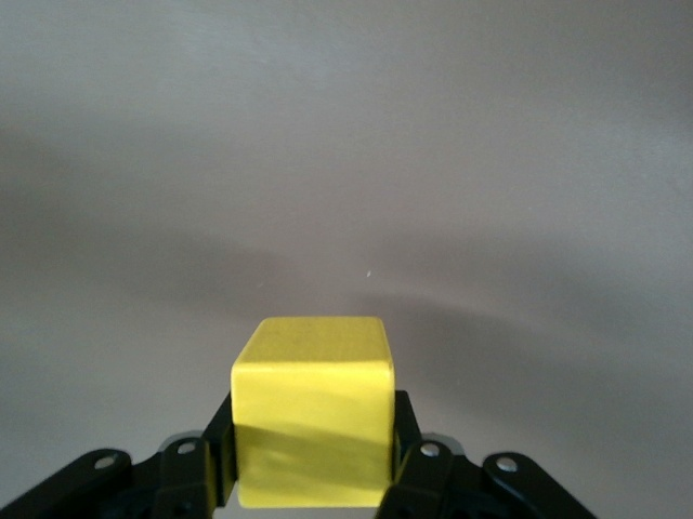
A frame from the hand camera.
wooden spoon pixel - not in frame
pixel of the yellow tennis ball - yellow tennis ball not found
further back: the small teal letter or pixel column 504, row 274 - not visible
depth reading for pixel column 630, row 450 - 30.8 cm
